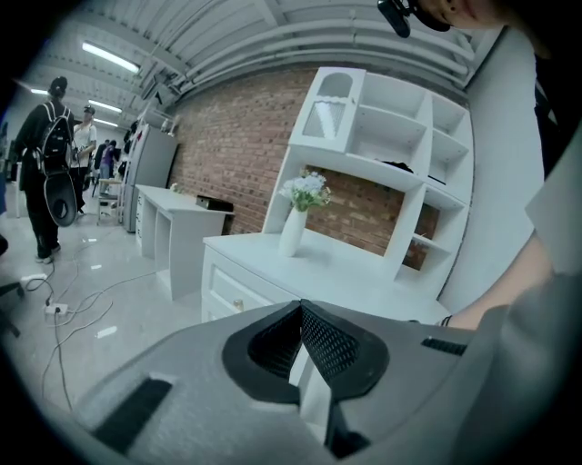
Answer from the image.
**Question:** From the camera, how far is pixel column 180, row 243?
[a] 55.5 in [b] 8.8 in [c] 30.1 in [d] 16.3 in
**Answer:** [c]

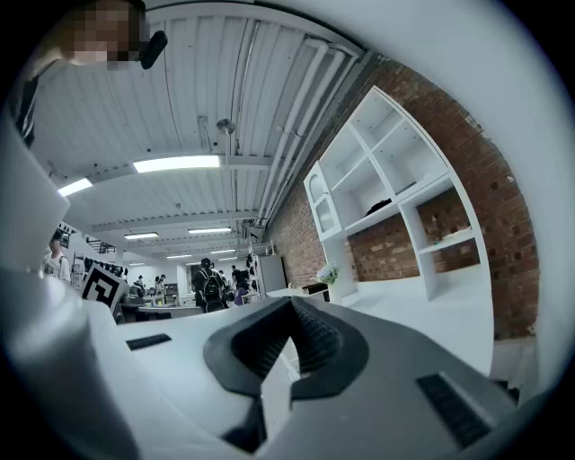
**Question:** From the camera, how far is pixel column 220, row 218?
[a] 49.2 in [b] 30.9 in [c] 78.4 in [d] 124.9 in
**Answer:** [d]

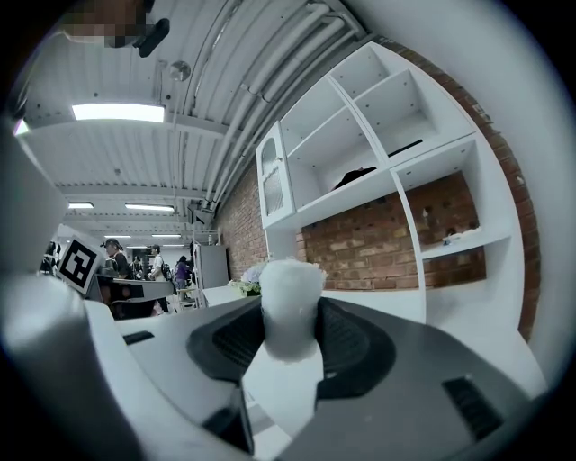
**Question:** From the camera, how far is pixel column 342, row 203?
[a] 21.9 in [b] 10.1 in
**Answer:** [a]

